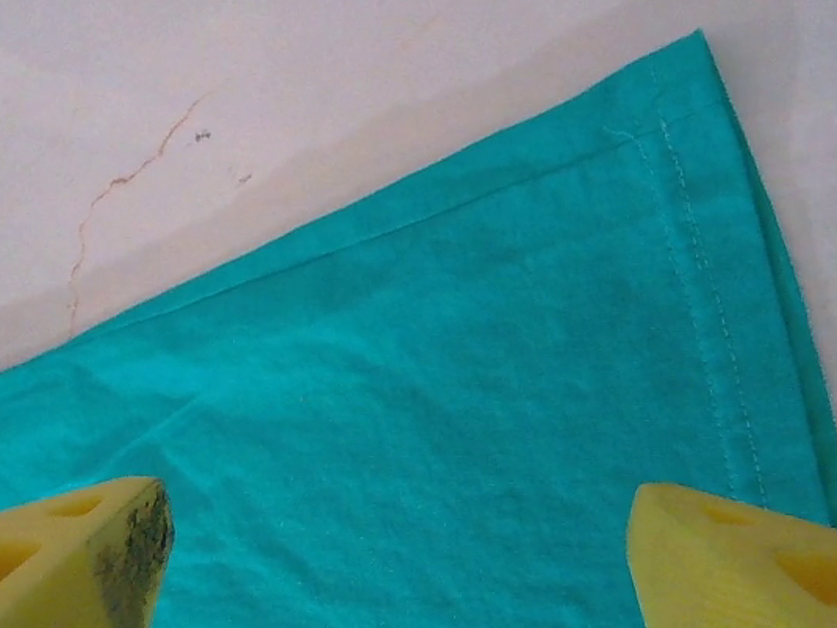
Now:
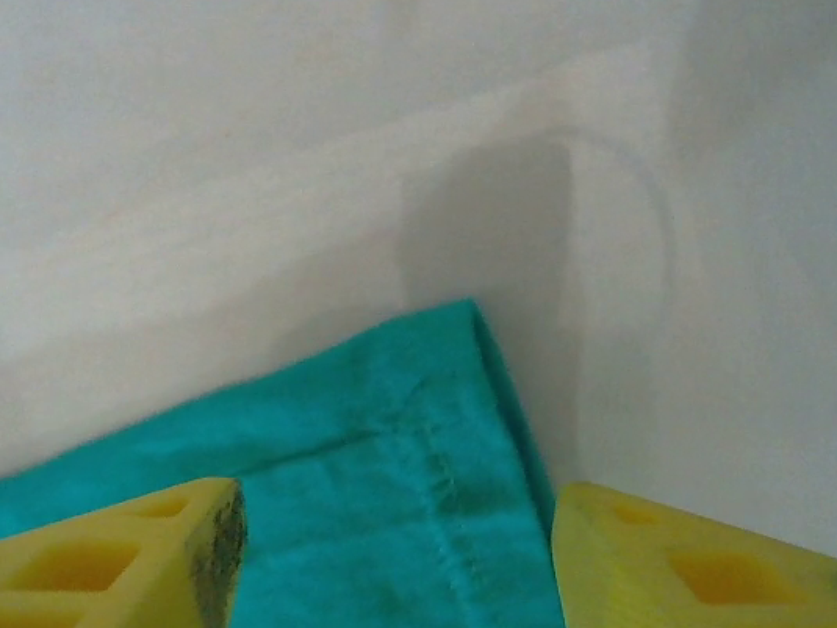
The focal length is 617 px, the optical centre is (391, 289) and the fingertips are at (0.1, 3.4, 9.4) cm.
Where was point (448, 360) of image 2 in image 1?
[683, 70]
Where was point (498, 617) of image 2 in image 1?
[716, 297]
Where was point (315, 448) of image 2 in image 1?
[572, 161]
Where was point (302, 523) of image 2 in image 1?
[557, 226]
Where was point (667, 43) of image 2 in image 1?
out of view
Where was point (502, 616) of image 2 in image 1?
[720, 296]
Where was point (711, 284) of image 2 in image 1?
out of view
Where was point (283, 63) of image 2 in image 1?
out of view
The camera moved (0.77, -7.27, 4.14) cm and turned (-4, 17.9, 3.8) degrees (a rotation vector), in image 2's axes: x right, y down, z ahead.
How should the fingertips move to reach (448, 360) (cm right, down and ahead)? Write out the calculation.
Match in image 1: (683, 70)
Lens distortion: small
With the camera's turn undone = (683, 70) rotated by (4, -17.9, -3.8) degrees = (461, 30)
Disparity in y = 30 - 360 = -330 px
Pixels from centre = 30 - 289 = -259 px
Depth = (focal length * move down - pixels from centre * move ahead) / disparity = (617 * (-7.27) - (-259) * 4.14) / (-330) = (-4485.59 - (-1072.26)) / (-330) = -3413.33 / (-330) = 10.3 cm
Right of the camera = (x - centre x) * depth / focal length = (448 - 391) * 10.3 / 617 = 1.0 cm
Down from the camera = (y - centre y) * depth / focal length = (360 - 289) * 10.3 / 617 = 1.2 cm
From the fingertips = (right, down, depth) - fingertips = (1.0, 1.2, 10.3) - (0.1, 3.4, 9.4) = (0.9, -2.2, 0.9) cm
Would the fingertips close on that exact spot? no
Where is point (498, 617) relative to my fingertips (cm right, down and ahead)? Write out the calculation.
Match in image 1: (716, 297)
Lens distortion: small
With the camera's turn undone = (716, 297) rotated by (4, -17.9, -3.8) degrees = (497, 242)
Disparity in y = 242 - 617 = -375 px
Pixels from centre = 242 - 289 = -47 px
Depth = (focal length * move down - pixels from centre * move ahead) / disparity = (617 * (-7.27) - (-47) * 4.14) / (-375) = (-4485.59 - (-194.58)) / (-375) = -4291.01 / (-375) = 11.4 cm
Right of the camera = (x - centre x) * depth / focal length = (498 - 391) * 11.4 / 617 = 2.0 cm
Down from the camera = (y - centre y) * depth / focal length = (617 - 289) * 11.4 / 617 = 6.1 cm
From the fingertips = (right, down, depth) - fingertips = (2.0, 6.1, 11.4) - (0.1, 3.4, 9.4) = (1.9, 2.7, 2.0) cm
Would the fingertips close on that exact spot? no
